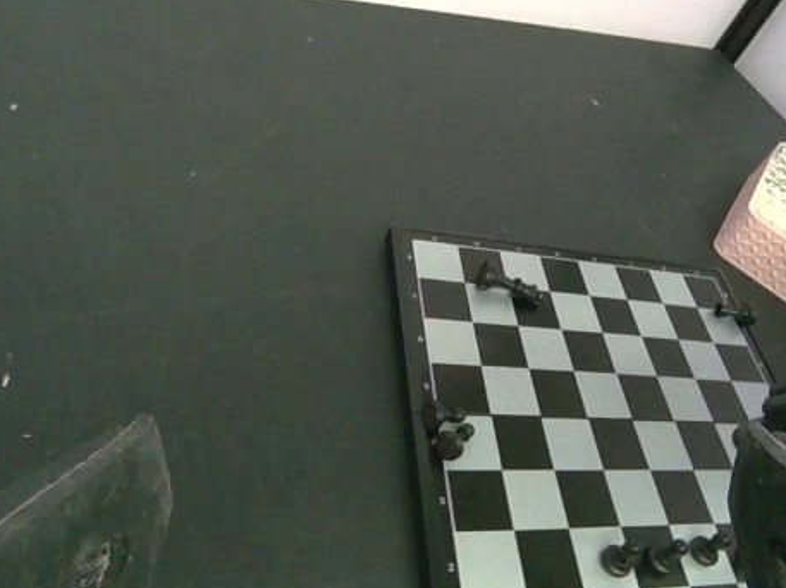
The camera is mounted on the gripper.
Prompt: How much up-down offset separates the pawn at (707,551) from the TCP's approach line in the tool frame? Answer in a sentence.
Response: The TCP, moving up or down in the tool frame to center on the pawn at (707,551), needs to go 0.234m down.

Prompt: Quick one: lateral offset from the jaws to the board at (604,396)? Answer in a sentence.
Response: The arm's lateral step to align the jaws with the board is 0.092m right.

Prompt: Relative to the gripper, how far over to the left or right is the pawn at (707,551)? Answer in a sentence.
Response: The left/right gap between the gripper fingers and the pawn at (707,551) measures 0.135m right.

Prompt: 0.39m forward along the gripper axis — would that still leave it short of the pawn at (707,551)? Answer yes or no.
Response: no

Prompt: 0.13m forward along the gripper axis — would that still leave it short of the board? Answer yes or no.
Response: yes

